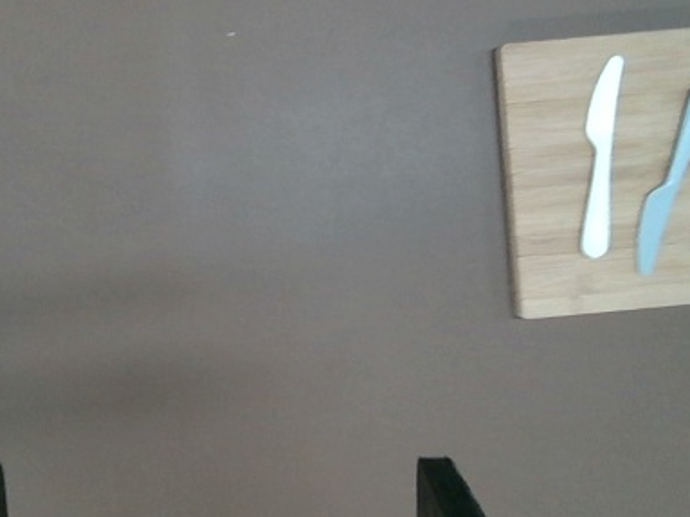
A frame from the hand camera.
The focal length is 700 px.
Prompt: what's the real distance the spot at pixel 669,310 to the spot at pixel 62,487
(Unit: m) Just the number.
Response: 0.559

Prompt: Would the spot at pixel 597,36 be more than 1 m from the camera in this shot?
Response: no

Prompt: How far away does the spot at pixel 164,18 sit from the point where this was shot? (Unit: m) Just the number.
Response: 0.576

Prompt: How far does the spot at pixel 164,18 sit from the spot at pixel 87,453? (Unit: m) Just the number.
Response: 0.385

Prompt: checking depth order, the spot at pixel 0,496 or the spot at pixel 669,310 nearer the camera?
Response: spot at pixel 0,496

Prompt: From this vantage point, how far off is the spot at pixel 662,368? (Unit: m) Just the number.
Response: 0.662

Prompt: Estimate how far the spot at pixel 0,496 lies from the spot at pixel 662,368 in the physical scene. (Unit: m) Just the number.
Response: 0.628

